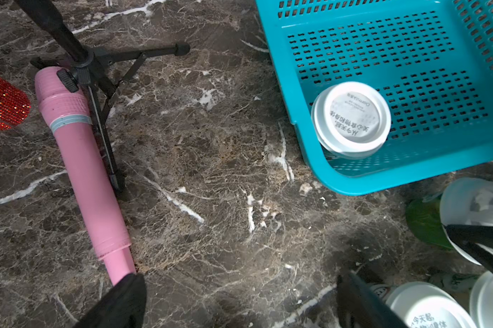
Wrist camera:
For alignment with the small black tripod @ [98, 63], the direction of travel is left.
The lateral offset of the pink slim bottle @ [82, 162] from the gripper fingertips is 160 millimeters to the left.
According to the wrist camera, the small black tripod @ [98, 63] sits relative to the claw's center line at 53 millimeters up.
